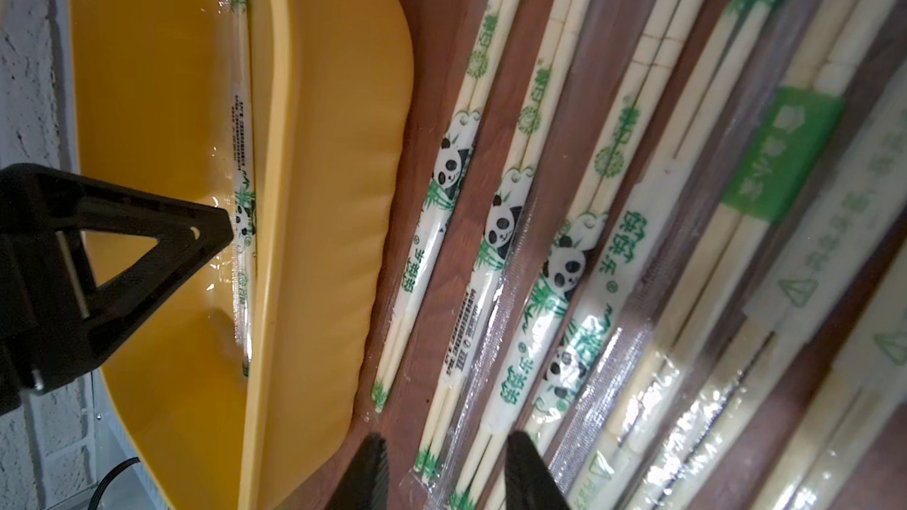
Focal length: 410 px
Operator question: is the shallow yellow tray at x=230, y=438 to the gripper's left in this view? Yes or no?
yes
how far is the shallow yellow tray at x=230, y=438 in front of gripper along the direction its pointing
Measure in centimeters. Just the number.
8.7
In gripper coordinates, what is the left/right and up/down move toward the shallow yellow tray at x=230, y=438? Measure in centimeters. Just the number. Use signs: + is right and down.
[-12.2, 10.5]
